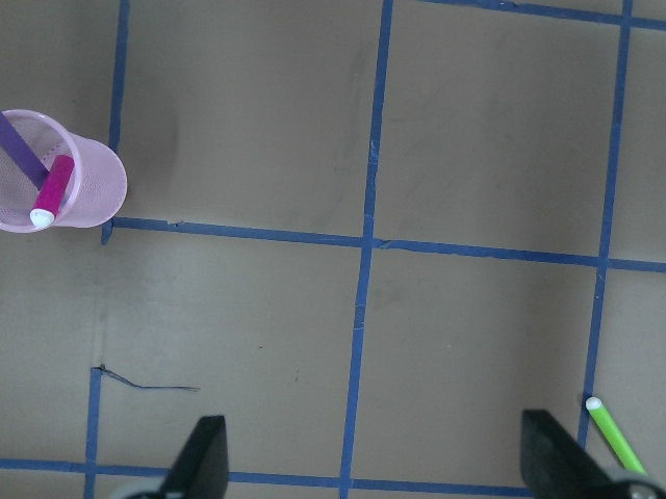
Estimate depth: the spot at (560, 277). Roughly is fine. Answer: 48 centimeters
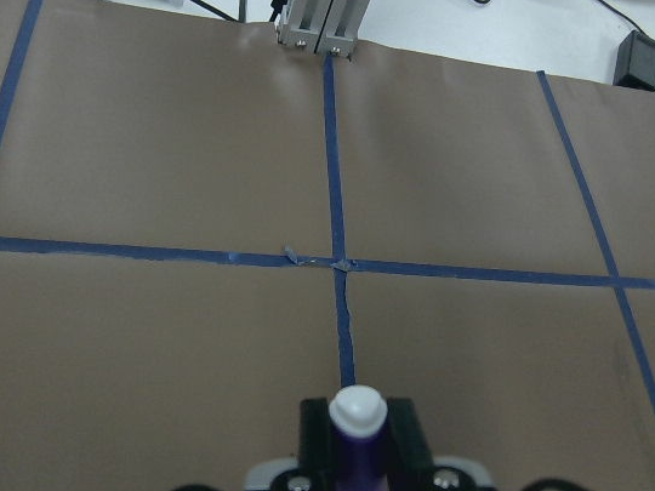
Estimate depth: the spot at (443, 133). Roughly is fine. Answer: 51 centimeters
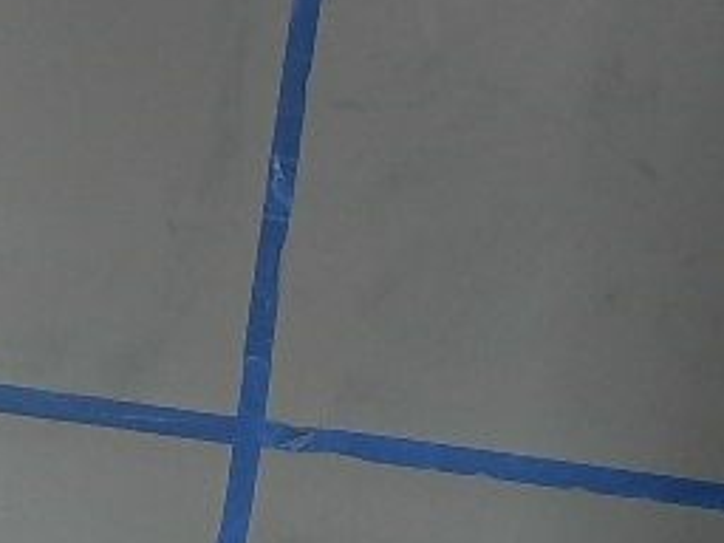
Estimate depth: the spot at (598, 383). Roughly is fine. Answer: 50 centimeters
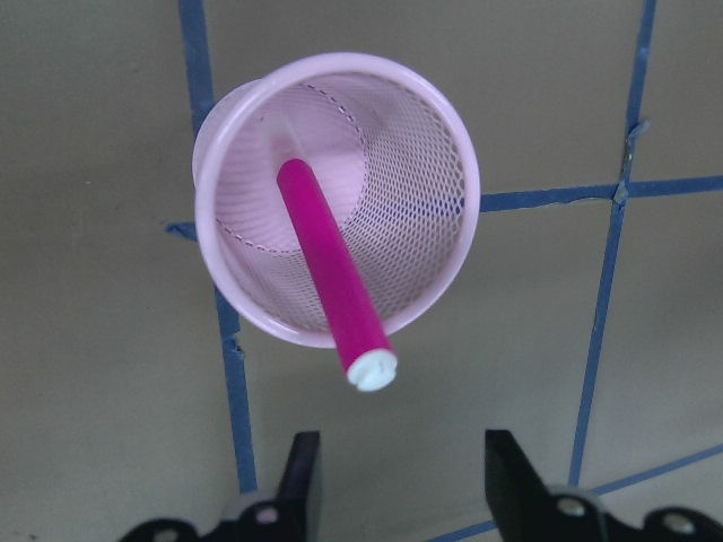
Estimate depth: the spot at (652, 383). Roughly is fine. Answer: 39 centimeters
